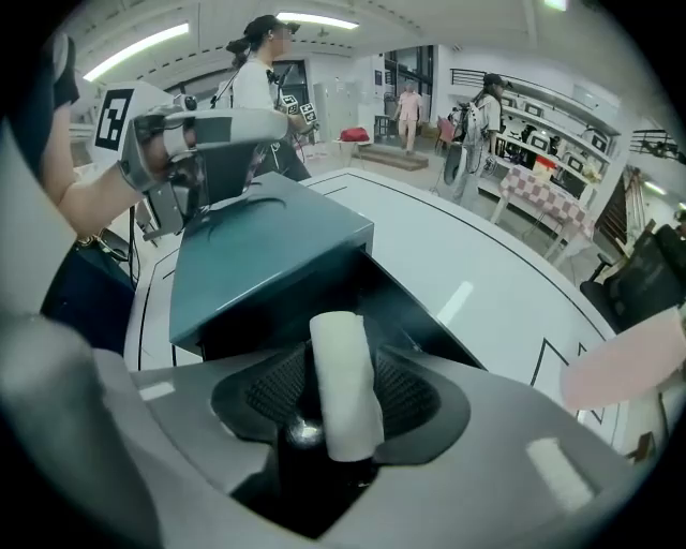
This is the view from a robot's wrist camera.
(1) Estimate the camera's range to pixel (426, 279). Use millimeters. Return JSON.
Solution: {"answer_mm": 167}
(2) Looking at this photo, what's the depth of pixel (431, 260)? Use millimeters. Return JSON.
Solution: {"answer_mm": 184}
(3) Let me know the depth of pixel (223, 206). Use millimeters. Return JSON.
Solution: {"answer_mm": 169}
(4) Could you estimate how far pixel (292, 327) is from the camera? Use millimeters. Return JSON.
Solution: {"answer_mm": 121}
(5) How far apart, point to point, are pixel (336, 397) and pixel (223, 206)? Use millimeters. Return JSON.
Solution: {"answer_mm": 228}
(6) Pixel (446, 305) is further than pixel (412, 328) by how much? Use millimeters. Return JSON.
Solution: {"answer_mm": 35}
